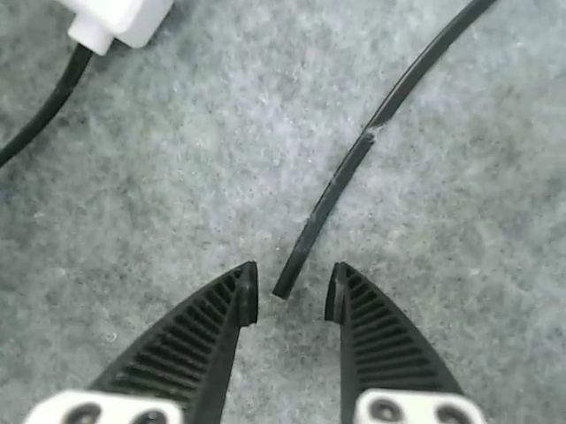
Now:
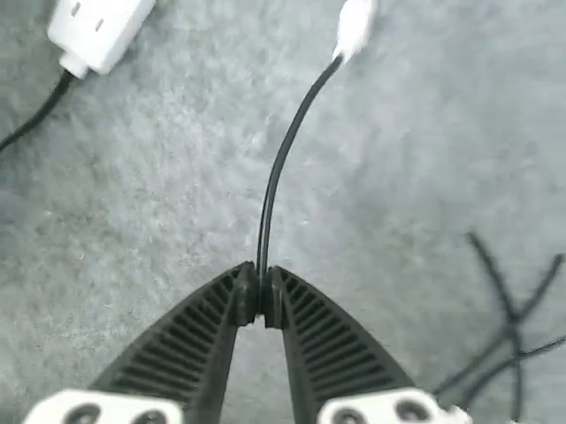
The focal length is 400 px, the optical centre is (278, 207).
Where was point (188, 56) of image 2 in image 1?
[268, 14]
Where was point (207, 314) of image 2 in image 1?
on the gripper
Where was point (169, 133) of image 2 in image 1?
[240, 138]
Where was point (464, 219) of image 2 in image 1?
out of view
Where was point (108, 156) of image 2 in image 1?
[147, 179]
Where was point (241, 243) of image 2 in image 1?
hidden
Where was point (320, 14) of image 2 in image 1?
out of view
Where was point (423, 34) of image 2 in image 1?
out of view
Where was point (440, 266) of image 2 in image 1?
out of view
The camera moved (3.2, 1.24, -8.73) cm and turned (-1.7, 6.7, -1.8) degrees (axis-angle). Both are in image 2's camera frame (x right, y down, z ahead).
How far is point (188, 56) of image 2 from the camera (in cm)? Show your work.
In image 1: (268, 14)
Lens distortion: small
Corrected for the turn = (268, 14) rotated by (1.7, -6.7, 1.8) degrees = (227, -4)
Parallax in y = -4 - 56 = -60 px
Pixels from centre = -4 - 207 = -211 px
Depth = (focal length * move down - pixels from centre * move ahead) / parallax = (400 * 1.24 - (-211) * (-8.73)) / (-60) = (496 - 1842.03) / (-60) = -1346.03 / (-60) = 22.4 cm
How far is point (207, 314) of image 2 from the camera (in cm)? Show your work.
In image 1: it moves with the camera, so can't triangulate
Depth ≈ 10.6 cm
